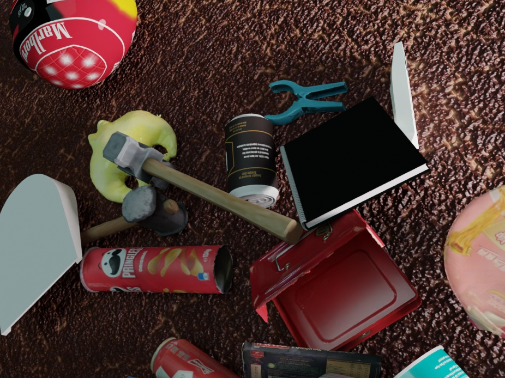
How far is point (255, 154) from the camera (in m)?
0.693
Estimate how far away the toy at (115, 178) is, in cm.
85.6
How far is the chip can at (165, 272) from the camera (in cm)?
74.5
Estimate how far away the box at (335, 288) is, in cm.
60.4
